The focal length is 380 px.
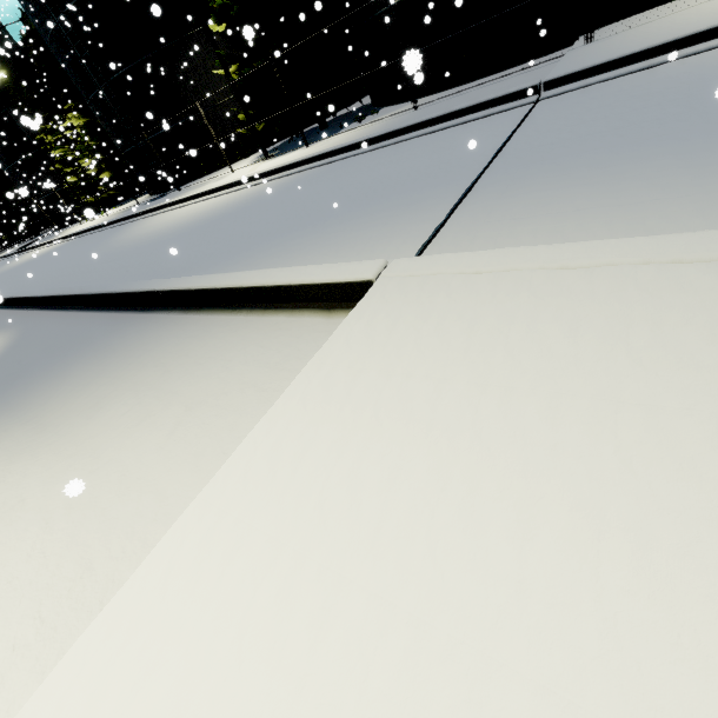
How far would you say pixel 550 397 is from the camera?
1.99 metres

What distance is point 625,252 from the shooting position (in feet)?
8.58

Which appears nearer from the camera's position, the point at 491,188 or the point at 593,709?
the point at 593,709

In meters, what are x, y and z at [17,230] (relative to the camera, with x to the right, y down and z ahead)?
(-36.33, -13.72, 39.99)

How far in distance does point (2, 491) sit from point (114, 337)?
3.82m

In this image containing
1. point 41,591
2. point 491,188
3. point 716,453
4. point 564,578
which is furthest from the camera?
point 491,188

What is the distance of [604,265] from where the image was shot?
2636 mm

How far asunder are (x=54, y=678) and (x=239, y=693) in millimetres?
1051

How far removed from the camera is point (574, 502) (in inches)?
61.7

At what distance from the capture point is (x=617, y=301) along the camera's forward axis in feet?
7.64

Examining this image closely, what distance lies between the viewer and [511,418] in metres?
1.97

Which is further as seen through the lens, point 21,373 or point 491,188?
point 21,373

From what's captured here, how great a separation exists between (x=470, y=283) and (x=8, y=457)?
5394 millimetres

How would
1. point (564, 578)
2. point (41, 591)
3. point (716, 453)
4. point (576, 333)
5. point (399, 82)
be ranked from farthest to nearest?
point (399, 82), point (41, 591), point (576, 333), point (716, 453), point (564, 578)

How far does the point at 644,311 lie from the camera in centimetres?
220

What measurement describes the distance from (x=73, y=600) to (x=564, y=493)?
3.12 m

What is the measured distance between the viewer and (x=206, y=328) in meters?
5.64

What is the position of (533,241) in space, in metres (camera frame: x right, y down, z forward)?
(1.74, -1.17, 3.74)

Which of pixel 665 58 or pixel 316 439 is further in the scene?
pixel 665 58

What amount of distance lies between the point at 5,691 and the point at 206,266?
21.8ft

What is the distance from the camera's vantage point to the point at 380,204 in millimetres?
6525

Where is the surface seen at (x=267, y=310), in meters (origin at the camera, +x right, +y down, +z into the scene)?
(-1.30, -0.70, 5.35)

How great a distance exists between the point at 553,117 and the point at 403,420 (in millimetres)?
7295
